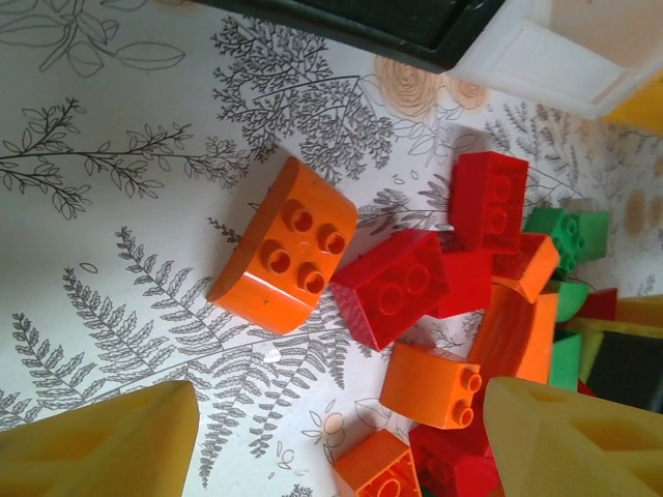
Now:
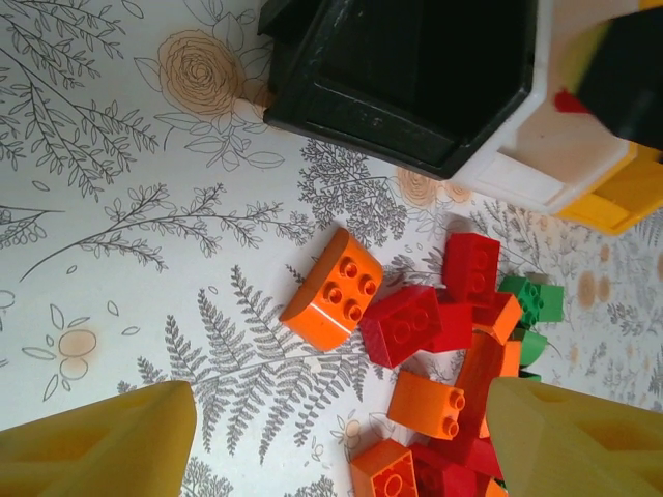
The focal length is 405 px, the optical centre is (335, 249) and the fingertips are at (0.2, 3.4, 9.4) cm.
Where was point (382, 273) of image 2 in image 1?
[358, 219]
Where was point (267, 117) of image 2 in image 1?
out of view
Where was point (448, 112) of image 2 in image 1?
out of view
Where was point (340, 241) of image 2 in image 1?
[288, 178]
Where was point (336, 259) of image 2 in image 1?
[278, 206]
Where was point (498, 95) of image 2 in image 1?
out of view
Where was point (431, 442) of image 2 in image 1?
[438, 430]
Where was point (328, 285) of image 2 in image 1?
[268, 246]
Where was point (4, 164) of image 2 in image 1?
out of view
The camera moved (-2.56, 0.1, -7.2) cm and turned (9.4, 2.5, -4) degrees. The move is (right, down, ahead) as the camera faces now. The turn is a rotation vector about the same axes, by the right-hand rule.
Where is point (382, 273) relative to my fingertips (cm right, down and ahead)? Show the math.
In image 1: (358, 219)
Lens distortion: small
With the camera's turn undone = (358, 219) rotated by (-9.4, -2.5, 4) degrees = (340, 287)
Disparity in x = 340 - 382 = -42 px
Pixels from centre = 340 - 335 = 5 px
Depth = (focal length * move right - pixels from centre * move ahead) / disparity = (405 * (-2.56) - 5 * (-7.2)) / (-42) = (-1036.8 - (-36)) / (-42) = -1000.8 / (-42) = 23.8 cm
Right of the camera = (x - centre x) * depth / focal length = (382 - 335) * 23.8 / 405 = 2.8 cm
Down from the camera = (y - centre y) * depth / focal length = (273 - 249) * 23.8 / 405 = 1.4 cm
Offset = (right, down, depth) - fingertips = (2.8, 1.4, 23.8) - (0.2, 3.4, 9.4) = (2.6, -2.0, 14.4) cm
Between the fingers? no
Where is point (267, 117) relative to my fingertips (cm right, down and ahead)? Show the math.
In image 1: out of view, so can't triangulate
Depth: about 17.7 cm
Right of the camera = (x - centre x) * depth / focal length = (267 - 335) * 17.7 / 405 = -3.0 cm
Down from the camera = (y - centre y) * depth / focal length = (117 - 249) * 17.7 / 405 = -5.8 cm
Offset = (right, down, depth) - fingertips = (-3.0, -5.8, 17.7) - (0.2, 3.4, 9.4) = (-3.2, -9.2, 8.3) cm
Between the fingers? no
